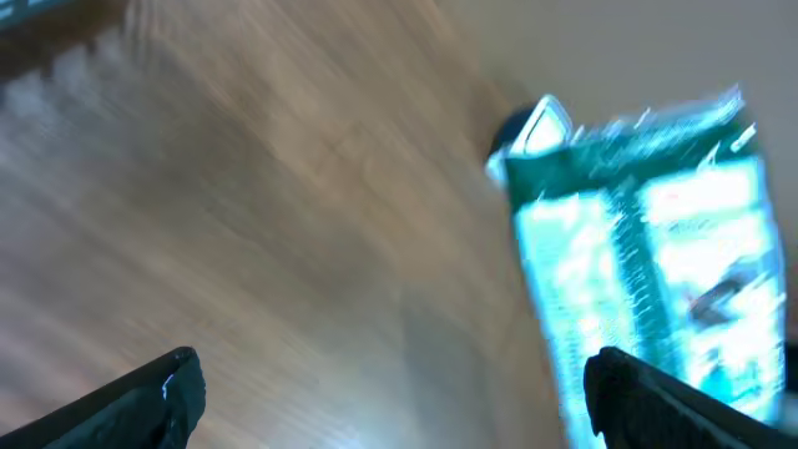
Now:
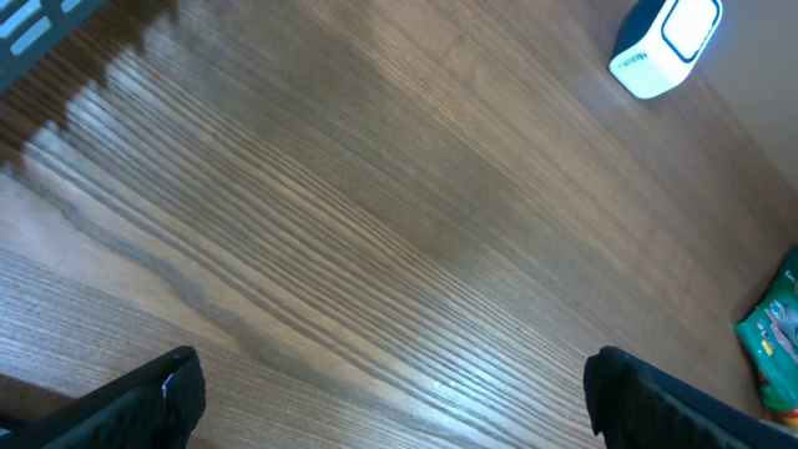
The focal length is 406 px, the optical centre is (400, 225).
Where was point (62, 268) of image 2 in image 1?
out of view
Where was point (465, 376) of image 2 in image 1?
out of view
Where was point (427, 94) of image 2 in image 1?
[316, 177]
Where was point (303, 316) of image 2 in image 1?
hidden
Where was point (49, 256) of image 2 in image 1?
out of view
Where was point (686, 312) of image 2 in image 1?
[542, 386]
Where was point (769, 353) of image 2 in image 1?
hidden
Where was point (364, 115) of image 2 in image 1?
[250, 193]
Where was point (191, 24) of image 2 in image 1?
[68, 84]
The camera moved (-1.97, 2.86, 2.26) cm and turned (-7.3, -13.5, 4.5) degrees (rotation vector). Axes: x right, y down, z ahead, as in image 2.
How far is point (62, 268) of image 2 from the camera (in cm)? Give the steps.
Same point in image 1: out of view, so can't triangulate
Depth by eye ≈ 26.0 cm
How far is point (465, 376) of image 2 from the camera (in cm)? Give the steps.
Same point in image 1: out of view, so can't triangulate
Depth by eye ≈ 39.2 cm
